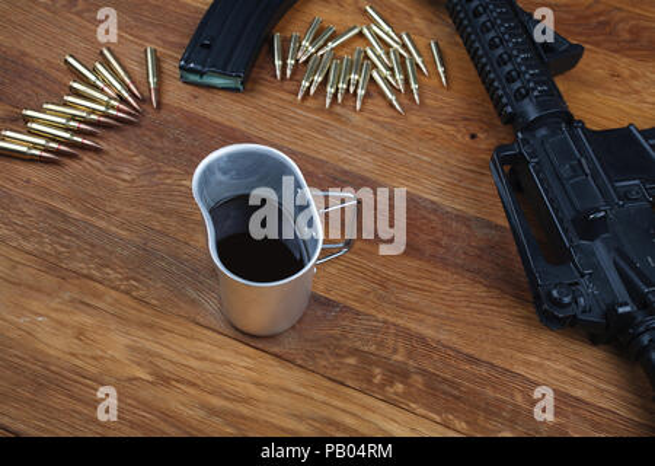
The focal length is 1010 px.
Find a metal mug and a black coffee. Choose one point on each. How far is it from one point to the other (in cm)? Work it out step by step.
Metal mug: at (243, 181), depth ≈ 85.5 cm
Black coffee: at (251, 248), depth ≈ 84.8 cm
Offset in the image plane ≈ 5.7 cm
Depth offset = 85.5 - 84.8 = 0.7 cm
Distance = √(offset in the image plane² + depth offset²) = √(5.7² + 0.7²) = 5.7 cm
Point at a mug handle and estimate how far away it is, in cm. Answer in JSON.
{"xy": [347, 242], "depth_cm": 94.5}
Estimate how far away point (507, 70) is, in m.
1.00
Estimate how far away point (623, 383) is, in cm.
90.6
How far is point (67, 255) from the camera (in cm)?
93.3
